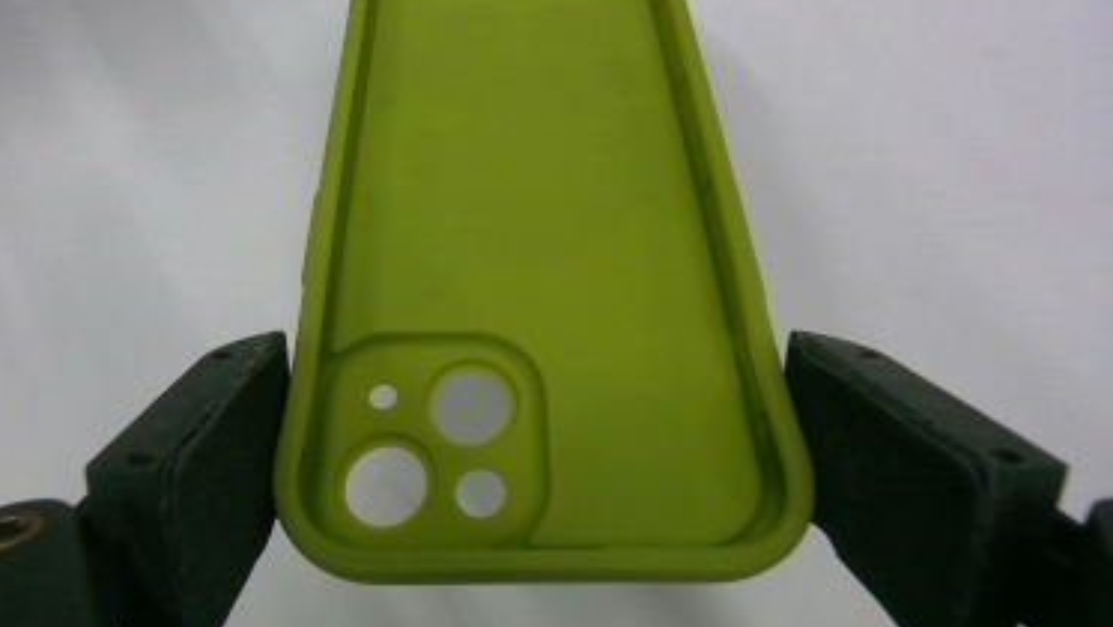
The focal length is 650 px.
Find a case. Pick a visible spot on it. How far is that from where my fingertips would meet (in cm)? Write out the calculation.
Where the fingertips would meet: at (529, 365), depth ~ 11.2 cm
Case: at (535, 270), depth ~ 10.3 cm
Forward = object depth - fingertip depth = 10.3 - 11.2 = -0.9 cm
Right of the fingertips ~ 0.0 cm
Down from the fingertips ~ -1.6 cm
Straight-line distance = sqrt(forward**2 + right**2 + down**2) = sqrt((-0.9)**2 + 0.0**2 + (-1.6)**2) = 1.8 cm
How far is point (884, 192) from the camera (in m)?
0.188
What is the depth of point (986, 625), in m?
0.064
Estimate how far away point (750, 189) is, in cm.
19.0
